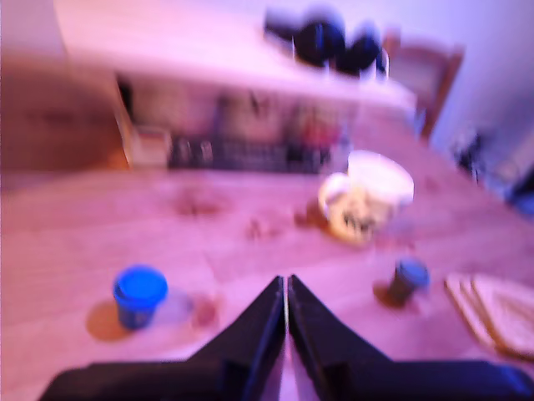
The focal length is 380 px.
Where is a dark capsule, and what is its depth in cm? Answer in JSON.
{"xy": [409, 279], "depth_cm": 38.2}
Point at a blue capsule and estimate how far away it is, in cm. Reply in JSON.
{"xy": [139, 294], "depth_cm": 26.5}
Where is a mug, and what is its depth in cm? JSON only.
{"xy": [366, 199], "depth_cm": 42.9}
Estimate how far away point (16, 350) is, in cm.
25.1
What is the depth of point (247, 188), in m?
0.49
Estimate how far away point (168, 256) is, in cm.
35.6
